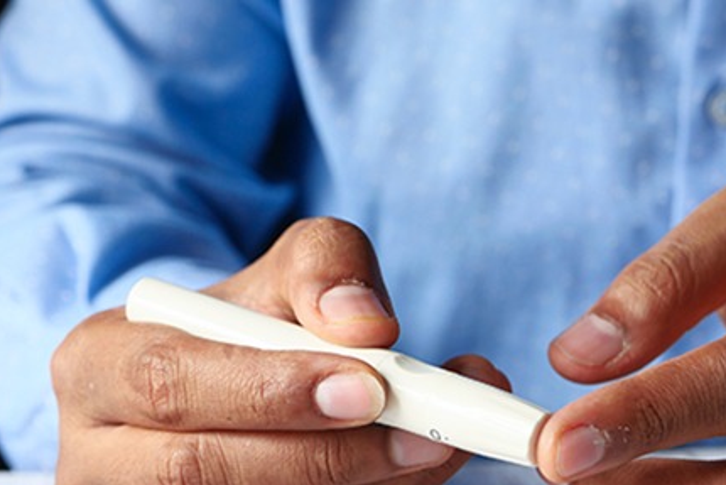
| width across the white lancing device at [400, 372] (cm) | 1.6 |
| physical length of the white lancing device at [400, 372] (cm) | 9.8 |
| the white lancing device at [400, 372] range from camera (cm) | 49.3 |
